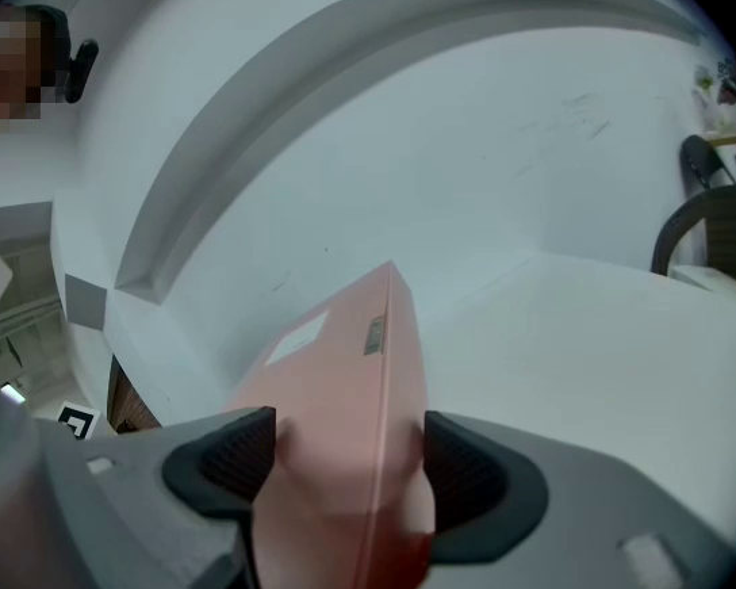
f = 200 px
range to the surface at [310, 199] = 48.3 cm
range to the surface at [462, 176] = 42.8 cm
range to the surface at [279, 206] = 49.5 cm
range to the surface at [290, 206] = 49.2 cm
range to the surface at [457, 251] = 46.7 cm
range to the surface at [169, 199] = 44.7 cm
